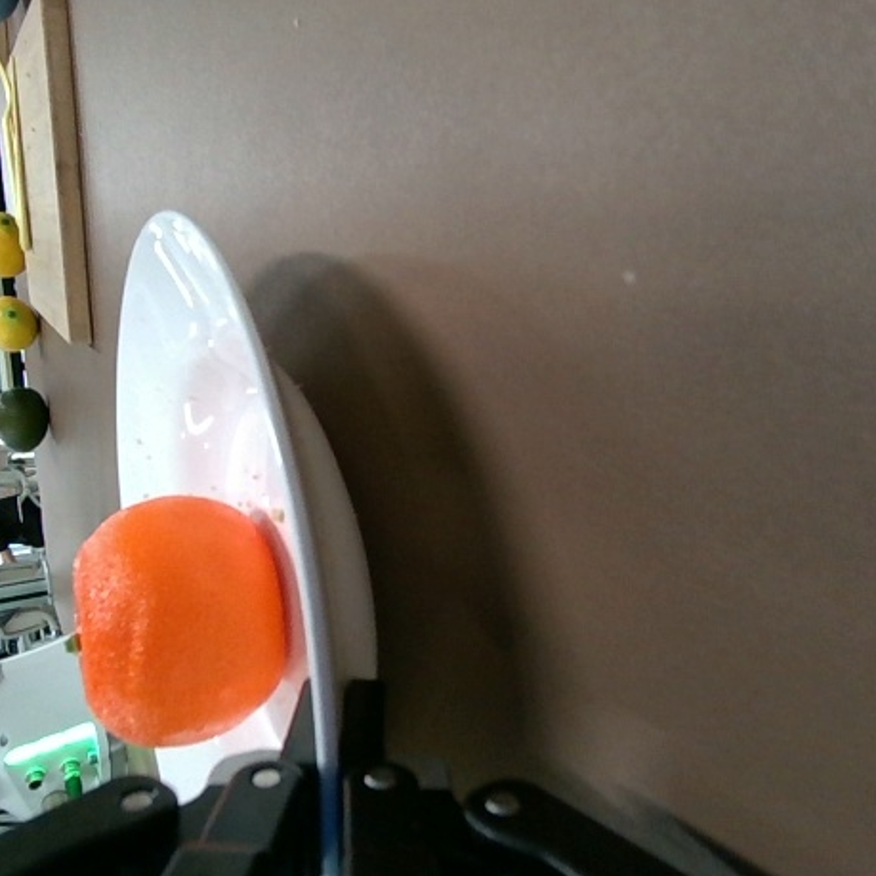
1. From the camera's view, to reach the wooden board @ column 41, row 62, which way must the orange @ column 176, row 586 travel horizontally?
left
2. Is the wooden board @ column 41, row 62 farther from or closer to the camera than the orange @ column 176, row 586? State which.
farther
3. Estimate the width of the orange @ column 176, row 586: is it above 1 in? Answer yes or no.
yes
